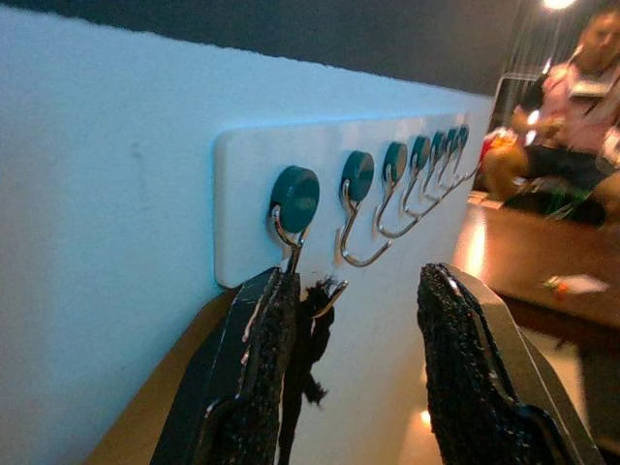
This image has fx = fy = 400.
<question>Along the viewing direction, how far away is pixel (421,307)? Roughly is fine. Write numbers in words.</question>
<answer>ten centimetres</answer>
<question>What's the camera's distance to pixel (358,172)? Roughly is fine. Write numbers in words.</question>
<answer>thirteen centimetres</answer>
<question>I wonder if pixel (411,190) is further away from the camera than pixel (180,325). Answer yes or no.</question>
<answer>yes</answer>
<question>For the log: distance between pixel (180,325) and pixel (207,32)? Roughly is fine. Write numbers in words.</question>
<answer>six centimetres</answer>
